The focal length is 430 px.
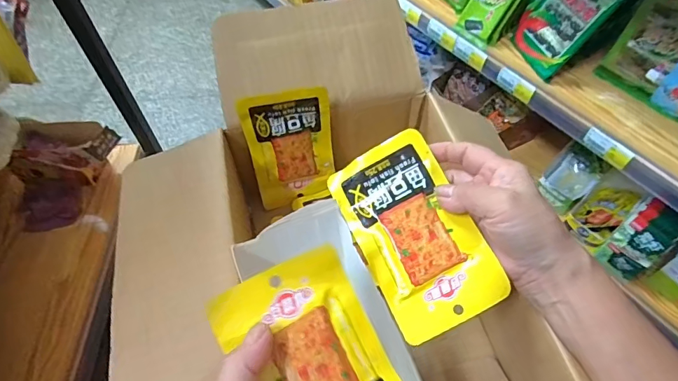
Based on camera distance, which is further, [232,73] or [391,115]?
[391,115]

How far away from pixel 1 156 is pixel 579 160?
106.6cm

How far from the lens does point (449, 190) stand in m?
0.333

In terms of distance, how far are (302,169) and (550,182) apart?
2.140ft

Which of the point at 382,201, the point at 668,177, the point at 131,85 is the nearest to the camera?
the point at 382,201

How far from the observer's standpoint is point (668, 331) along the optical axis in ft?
2.533

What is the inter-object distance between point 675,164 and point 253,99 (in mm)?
655

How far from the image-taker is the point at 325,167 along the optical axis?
0.500m

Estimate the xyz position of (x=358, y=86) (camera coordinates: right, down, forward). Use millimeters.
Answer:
(21, -109, 452)

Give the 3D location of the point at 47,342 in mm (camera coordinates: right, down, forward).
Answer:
(-512, 269, 780)

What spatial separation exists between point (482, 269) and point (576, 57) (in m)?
0.638

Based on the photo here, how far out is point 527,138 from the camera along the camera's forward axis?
98.5 centimetres

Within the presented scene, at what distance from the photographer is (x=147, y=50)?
1435mm

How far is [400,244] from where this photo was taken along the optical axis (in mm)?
335

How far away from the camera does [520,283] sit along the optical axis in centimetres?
32.2

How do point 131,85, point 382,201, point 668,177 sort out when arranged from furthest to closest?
point 131,85 → point 668,177 → point 382,201

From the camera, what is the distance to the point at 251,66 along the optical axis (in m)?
0.435

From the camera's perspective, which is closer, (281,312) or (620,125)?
(281,312)

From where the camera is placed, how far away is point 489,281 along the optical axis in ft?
1.055

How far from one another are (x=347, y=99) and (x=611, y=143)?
494 mm

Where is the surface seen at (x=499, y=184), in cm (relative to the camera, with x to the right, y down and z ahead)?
(12.1, -0.4, 32.2)

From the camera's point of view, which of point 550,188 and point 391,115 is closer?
point 391,115

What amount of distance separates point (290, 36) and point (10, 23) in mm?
704
